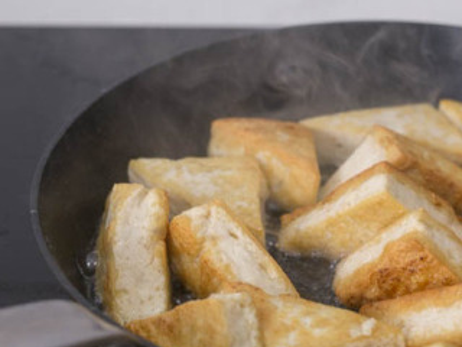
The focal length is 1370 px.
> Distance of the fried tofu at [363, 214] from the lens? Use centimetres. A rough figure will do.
50 cm from the camera.
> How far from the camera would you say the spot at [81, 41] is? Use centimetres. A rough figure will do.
The depth is 68 cm.
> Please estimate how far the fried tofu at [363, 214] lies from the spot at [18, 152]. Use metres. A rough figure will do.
Straight line: 0.18 m.
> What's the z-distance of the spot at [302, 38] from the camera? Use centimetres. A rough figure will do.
I'd estimate 60 cm.
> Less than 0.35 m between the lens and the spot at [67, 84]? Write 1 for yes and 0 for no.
0
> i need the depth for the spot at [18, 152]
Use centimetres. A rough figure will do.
60 cm.
